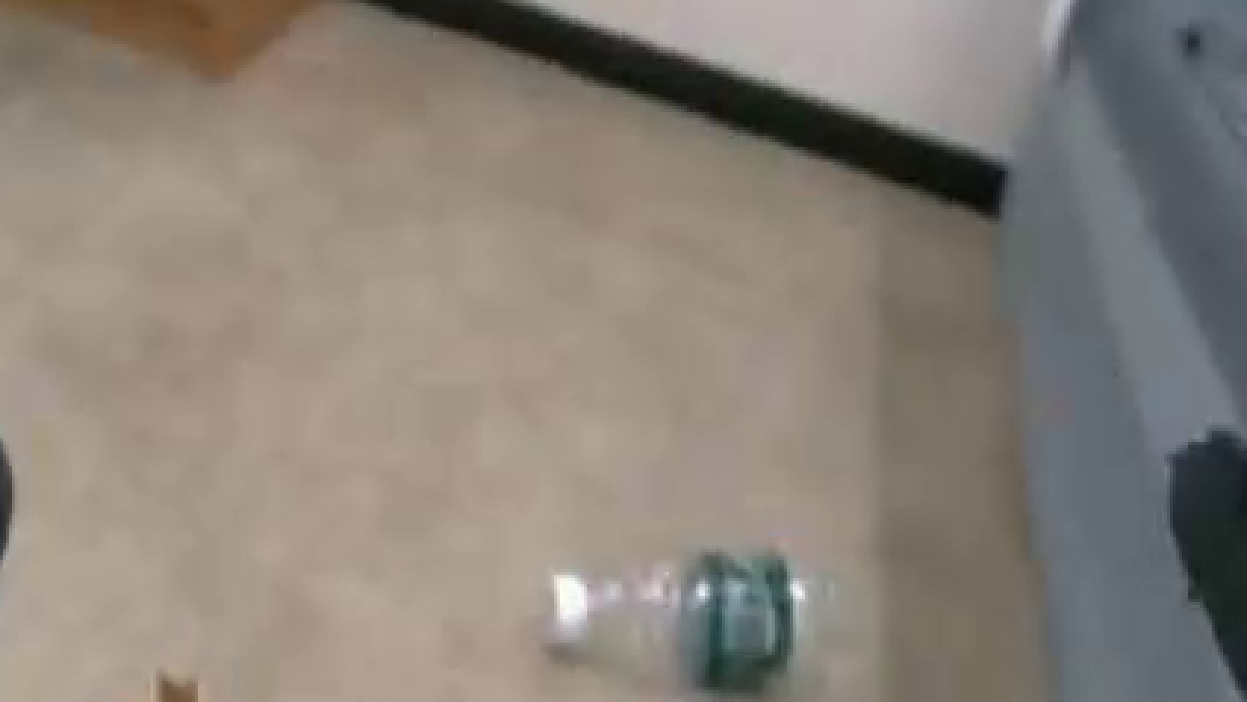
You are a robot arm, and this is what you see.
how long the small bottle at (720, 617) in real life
0.161 meters.
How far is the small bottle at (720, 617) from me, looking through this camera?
0.874 meters.
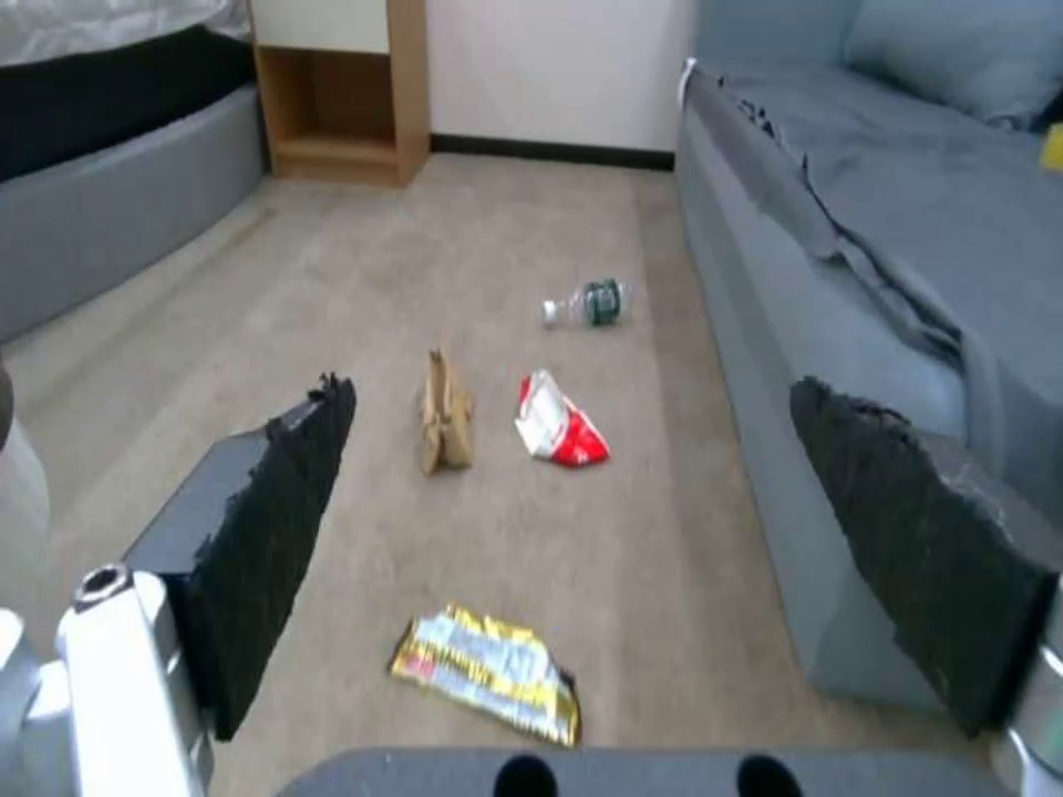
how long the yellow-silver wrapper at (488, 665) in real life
0.190 meters.
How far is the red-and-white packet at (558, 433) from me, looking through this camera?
0.780 meters.
